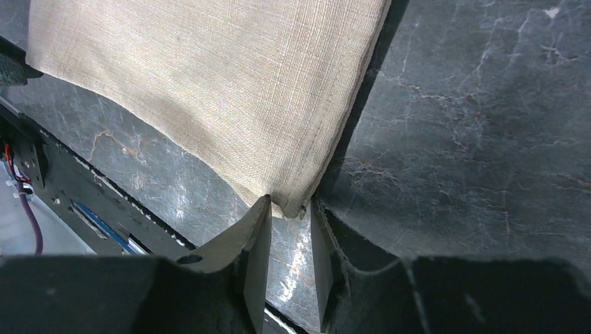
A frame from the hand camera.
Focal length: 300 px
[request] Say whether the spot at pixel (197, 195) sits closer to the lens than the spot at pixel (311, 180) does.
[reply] Nope
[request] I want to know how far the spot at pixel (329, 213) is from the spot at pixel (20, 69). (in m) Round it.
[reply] 0.24
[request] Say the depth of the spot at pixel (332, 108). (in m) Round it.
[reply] 0.13
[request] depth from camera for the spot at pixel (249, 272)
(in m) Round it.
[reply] 0.08
